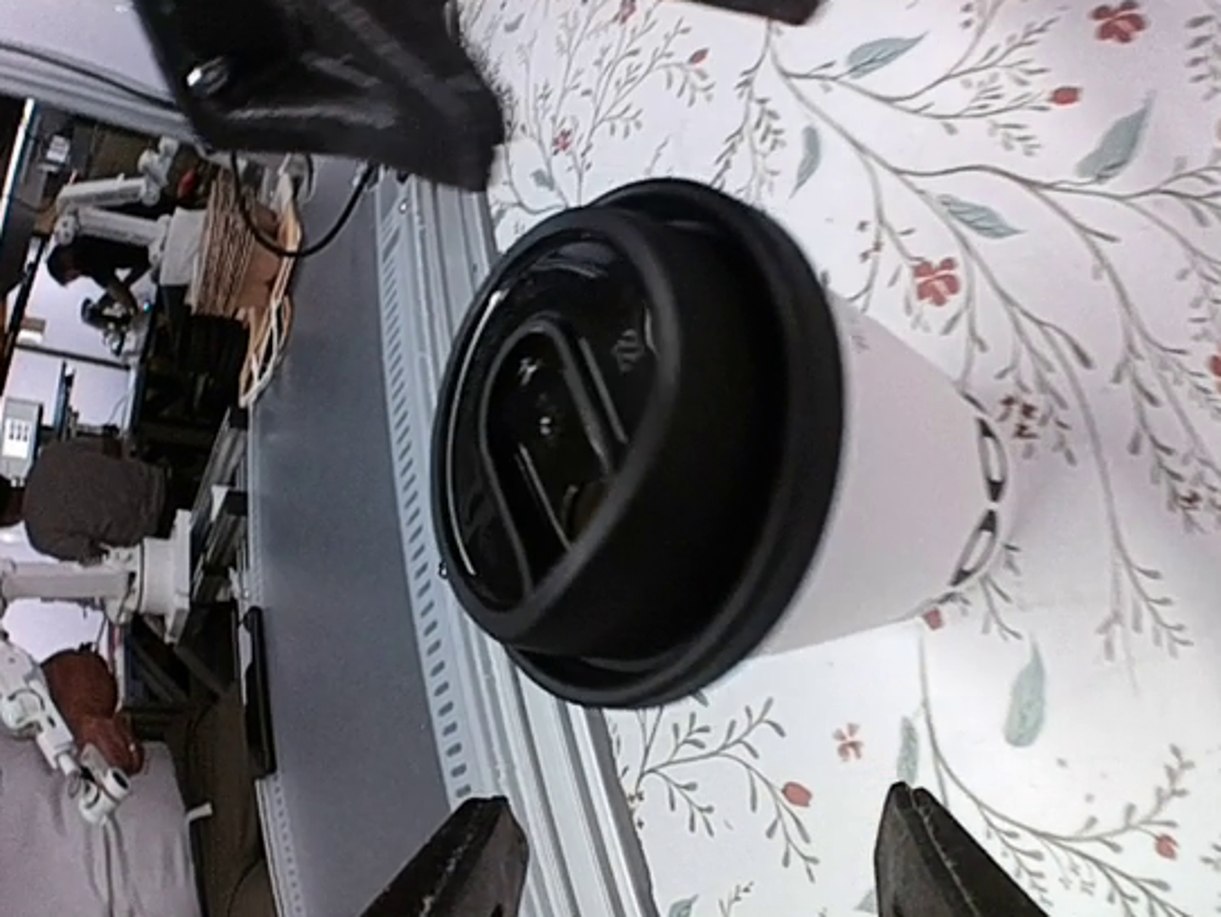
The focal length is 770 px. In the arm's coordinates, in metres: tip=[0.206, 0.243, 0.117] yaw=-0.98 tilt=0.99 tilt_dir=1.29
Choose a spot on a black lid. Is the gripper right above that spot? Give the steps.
Black lid: pixel (638, 420)
Where the gripper would land: (1009, 721)
Error right in the image ~ 0.002 m
Error up in the image ~ 0.054 m
Image right, in the arm's axes = (cos(yaw), sin(yaw)) = (cos(-0.98), sin(-0.98)) = (0.557, -0.830)
Image up, in the arm's axes = (-sin(yaw), cos(yaw)) = (0.830, 0.557)
Move = error right * image right + error up * image up = 0.002 * (0.557, -0.830) + 0.054 * (0.830, 0.557) = (0.046, 0.028) m
Target = tip + move = (0.206, 0.243) + (0.046, 0.028) = (0.252, 0.271) m
Distance to move = sqrt(0.046**2 + 0.028**2) = 0.054 m
Lined up (within 0.02 m)? 0.054 >= 0.02, so no
